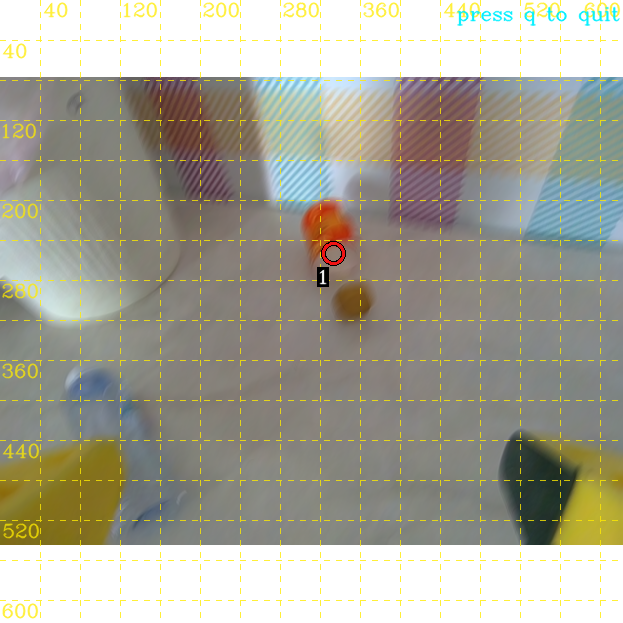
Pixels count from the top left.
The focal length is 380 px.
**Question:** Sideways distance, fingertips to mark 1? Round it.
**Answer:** Right: 1 inch

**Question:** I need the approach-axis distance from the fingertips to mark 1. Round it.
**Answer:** 14 inches

